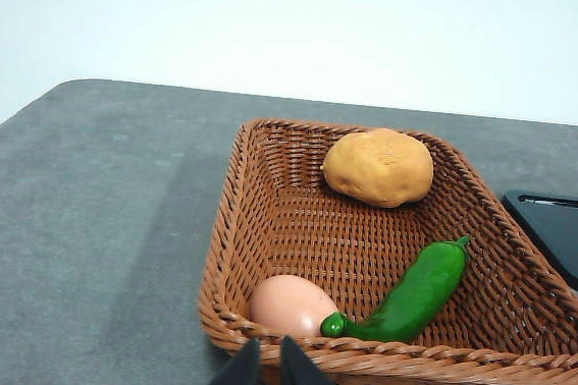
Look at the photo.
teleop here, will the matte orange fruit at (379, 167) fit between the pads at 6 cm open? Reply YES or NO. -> NO
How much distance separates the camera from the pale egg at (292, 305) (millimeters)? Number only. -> 244
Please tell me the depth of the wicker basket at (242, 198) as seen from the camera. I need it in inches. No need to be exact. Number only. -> 12
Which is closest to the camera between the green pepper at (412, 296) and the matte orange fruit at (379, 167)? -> green pepper
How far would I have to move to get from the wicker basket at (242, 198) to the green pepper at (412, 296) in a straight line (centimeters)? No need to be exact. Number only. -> 13
